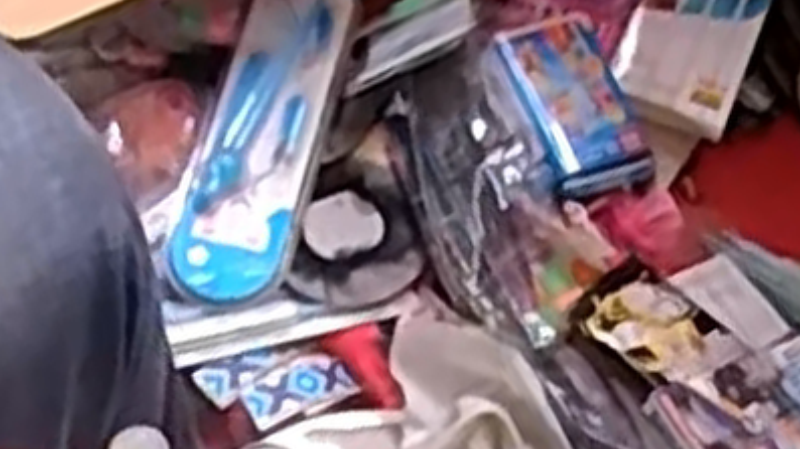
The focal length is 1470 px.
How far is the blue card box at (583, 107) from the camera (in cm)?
85.9
